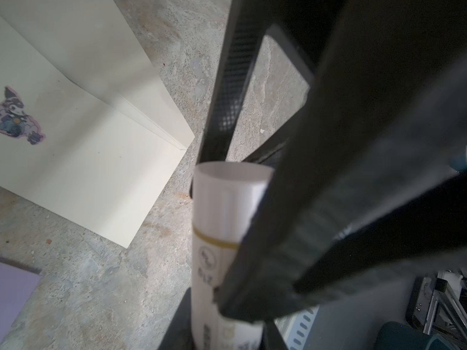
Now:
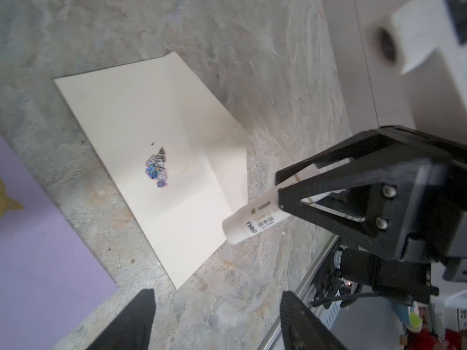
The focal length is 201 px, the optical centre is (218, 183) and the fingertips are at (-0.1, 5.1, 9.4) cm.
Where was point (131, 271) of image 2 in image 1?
[54, 252]
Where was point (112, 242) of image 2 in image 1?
[6, 232]
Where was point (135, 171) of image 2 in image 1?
out of view
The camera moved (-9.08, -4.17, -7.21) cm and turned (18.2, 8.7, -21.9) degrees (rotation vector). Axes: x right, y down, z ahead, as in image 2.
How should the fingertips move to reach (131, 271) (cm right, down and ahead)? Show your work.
Match in image 1: (54, 252)
Lens distortion: small
With the camera's turn undone = (54, 252) rotated by (-18.2, -8.7, 21.9) degrees = (-67, 252)
Shift in x = -67 - 131 = -198 px
Pixels from centre = -67 - 218 = -285 px
Depth = (focal length * move right - pixels from centre * move ahead) / shift = (201 * (-9.08) - (-285) * (-7.21)) / (-198) = (-1825.08 - 2054.85) / (-198) = -3879.93 / (-198) = 19.6 cm
Right of the camera ≈ -8.4 cm
Down from the camera ≈ 8.0 cm
Offset = (right, down, depth) - fingertips = (-8.4, 8.0, 19.6) - (-0.1, 5.1, 9.4) = (-8.3, 2.9, 10.2) cm
Between the fingers? no
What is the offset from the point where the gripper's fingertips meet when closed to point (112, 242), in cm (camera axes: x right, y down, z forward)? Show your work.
Match in image 1: (6, 232)
Lens distortion: small
With the camera's turn undone = (6, 232) rotated by (-18.2, -8.7, 21.9) degrees = (-111, 204)
Shift in x = -111 - 112 = -223 px
Pixels from centre = -111 - 218 = -329 px
Depth = (focal length * move right - pixels from centre * move ahead) / shift = (201 * (-9.08) - (-329) * (-7.21)) / (-223) = (-1825.08 - 2372.09) / (-223) = -4197.17 / (-223) = 18.8 cm
Right of the camera ≈ -9.8 cm
Down from the camera ≈ 5.1 cm
Offset = (right, down, depth) - fingertips = (-9.8, 5.1, 18.8) - (-0.1, 5.1, 9.4) = (-9.7, 0.0, 9.4) cm
Between the fingers? no
